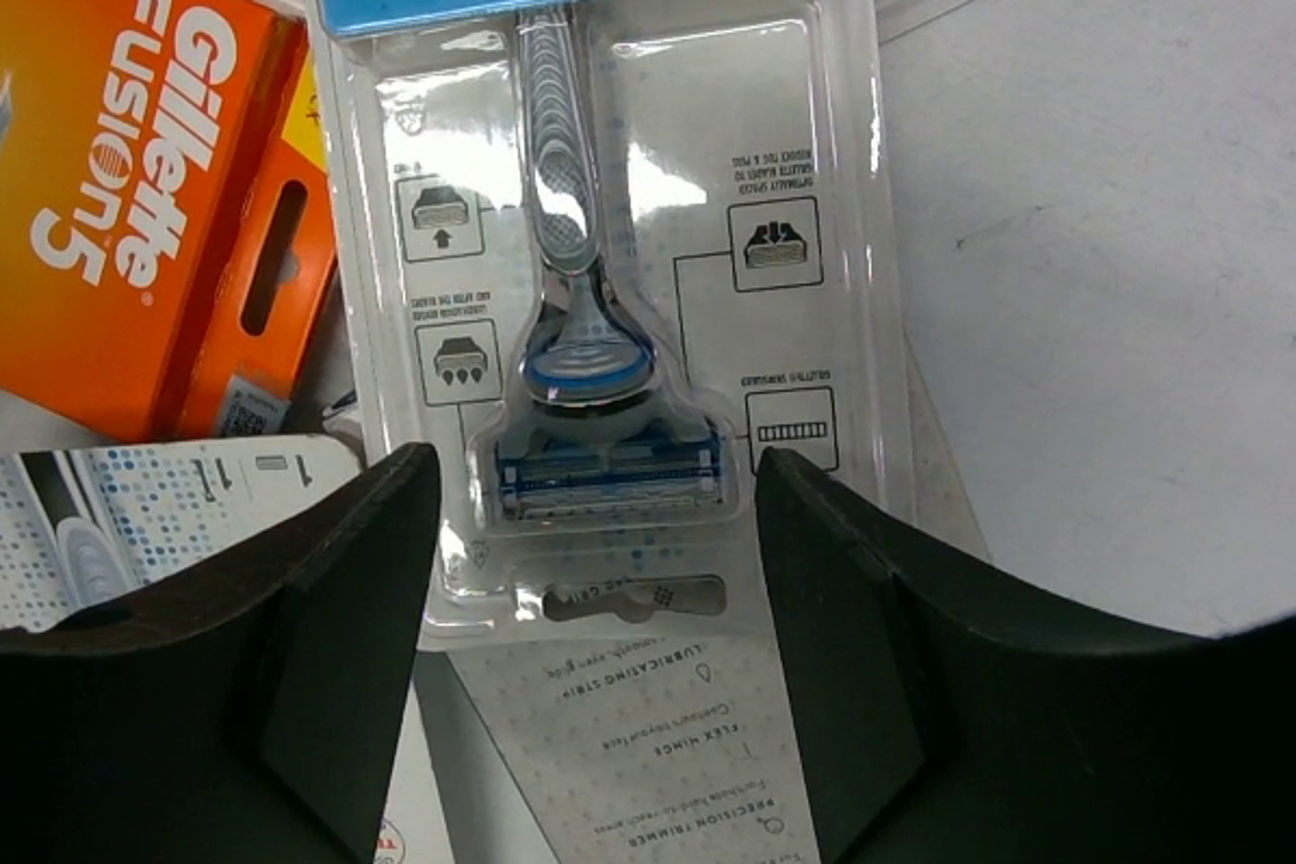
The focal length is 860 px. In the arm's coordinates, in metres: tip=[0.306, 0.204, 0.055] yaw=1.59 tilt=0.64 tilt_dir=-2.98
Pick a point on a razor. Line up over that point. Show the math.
Razor: pixel (605, 442)
Where the gripper would land: (583, 442)
Offset right in the picture ≈ 0.004 m
Offset up in the picture ≈ 0.000 m
Picture right, in the arm's axes = (cos(yaw), sin(yaw)) = (cos(1.59), sin(1.59)) = (-0.019, 1.000)
Picture up, in the arm's axes = (-sin(yaw), cos(yaw)) = (-1.000, -0.019)
Move = offset right × picture right + offset up × picture up = 0.004 × (-0.019, 1.000) + 0.000 × (-1.000, -0.019) = (0.000, 0.004) m
New position = tip + move = (0.306, 0.204) + (0.000, 0.004) = (0.306, 0.208) m
Distance to move = √(0.000² + 0.004²) = 0.004 m
Lined up already (within 0.02 m)? 0.004 < 0.02, so yes
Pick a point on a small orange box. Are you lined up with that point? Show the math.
Small orange box: pixel (98, 92)
Where the gripper would land: (583, 442)
Offset right in the picture ≈ -0.101 m
Offset up in the picture ≈ 0.062 m
Picture right, in the arm's axes = (cos(yaw), sin(yaw)) = (cos(1.59), sin(1.59)) = (-0.019, 1.000)
Picture up, in the arm's axes = (-sin(yaw), cos(yaw)) = (-1.000, -0.019)
Move = offset right × picture right + offset up × picture up = -0.101 × (-0.019, 1.000) + 0.062 × (-1.000, -0.019) = (-0.060, -0.102) m
New position = tip + move = (0.306, 0.204) + (-0.060, -0.102) = (0.246, 0.102) m
Distance to move = √((-0.060)² + (-0.102)²) = 0.118 m
Lined up (within 0.02 m)? 0.118 ≥ 0.02, so no
